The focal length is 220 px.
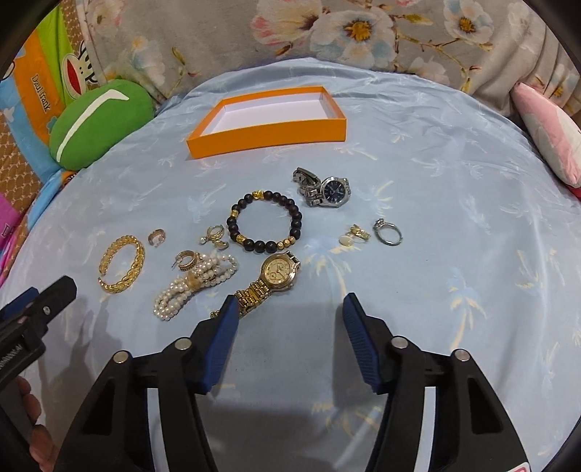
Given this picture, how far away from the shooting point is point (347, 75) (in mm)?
384

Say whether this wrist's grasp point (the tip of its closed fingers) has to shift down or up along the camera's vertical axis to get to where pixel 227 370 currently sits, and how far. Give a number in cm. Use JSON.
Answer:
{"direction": "down", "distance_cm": 3.4}

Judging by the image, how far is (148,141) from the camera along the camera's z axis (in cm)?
37.3

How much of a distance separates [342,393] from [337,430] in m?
0.021

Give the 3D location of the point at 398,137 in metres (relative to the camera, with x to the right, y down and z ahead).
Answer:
(0.149, -0.148, 0.261)

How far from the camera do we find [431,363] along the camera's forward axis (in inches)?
2.56

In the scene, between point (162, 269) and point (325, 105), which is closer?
point (162, 269)

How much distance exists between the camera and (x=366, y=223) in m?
0.166

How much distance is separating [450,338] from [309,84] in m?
0.501

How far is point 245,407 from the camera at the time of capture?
3.69 inches

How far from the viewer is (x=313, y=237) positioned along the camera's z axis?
163mm

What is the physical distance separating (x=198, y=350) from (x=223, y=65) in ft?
2.169

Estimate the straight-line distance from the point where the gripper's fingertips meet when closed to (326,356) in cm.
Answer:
3.6

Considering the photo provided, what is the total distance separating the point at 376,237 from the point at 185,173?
23.0 centimetres

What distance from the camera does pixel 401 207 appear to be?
0.572 ft

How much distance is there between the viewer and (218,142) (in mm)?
255

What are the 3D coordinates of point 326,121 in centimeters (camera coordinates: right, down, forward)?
(4.1, -14.6, 23.8)

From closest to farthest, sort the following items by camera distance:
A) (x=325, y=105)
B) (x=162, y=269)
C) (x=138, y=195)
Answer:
(x=162, y=269)
(x=138, y=195)
(x=325, y=105)

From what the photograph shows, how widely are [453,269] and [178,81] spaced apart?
2.465 feet

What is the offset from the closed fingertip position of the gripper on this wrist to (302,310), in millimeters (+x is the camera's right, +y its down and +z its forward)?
(5, 2, -1)

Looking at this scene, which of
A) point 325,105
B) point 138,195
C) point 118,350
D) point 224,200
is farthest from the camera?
point 325,105

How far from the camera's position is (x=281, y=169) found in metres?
0.226

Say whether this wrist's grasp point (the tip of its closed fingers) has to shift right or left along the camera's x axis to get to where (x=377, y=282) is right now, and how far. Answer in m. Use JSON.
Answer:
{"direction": "right", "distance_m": 0.053}

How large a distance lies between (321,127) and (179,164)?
0.637 feet

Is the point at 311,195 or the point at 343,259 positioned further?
the point at 311,195

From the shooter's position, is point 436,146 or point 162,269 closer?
point 162,269

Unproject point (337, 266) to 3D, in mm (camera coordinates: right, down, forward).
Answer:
(30, 15, 145)
